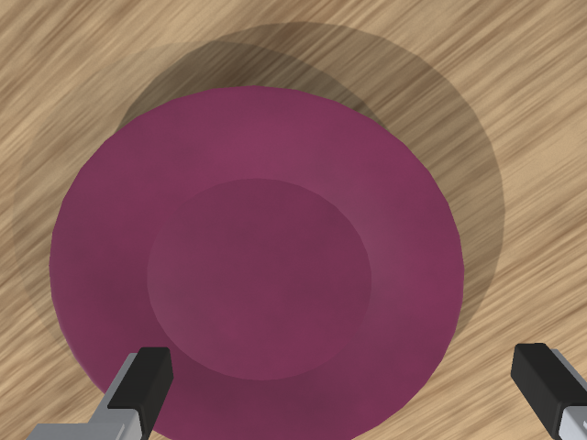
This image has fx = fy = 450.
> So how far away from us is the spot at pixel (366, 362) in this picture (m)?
0.30 meters from the camera.
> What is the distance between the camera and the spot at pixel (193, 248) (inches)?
The camera is 11 inches from the spot at pixel (193, 248).
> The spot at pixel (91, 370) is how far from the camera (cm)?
Estimated at 29 centimeters.
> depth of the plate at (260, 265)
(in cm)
28 centimeters or so.
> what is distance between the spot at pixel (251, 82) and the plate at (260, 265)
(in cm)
About 11 centimeters.
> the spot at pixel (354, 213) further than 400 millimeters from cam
No
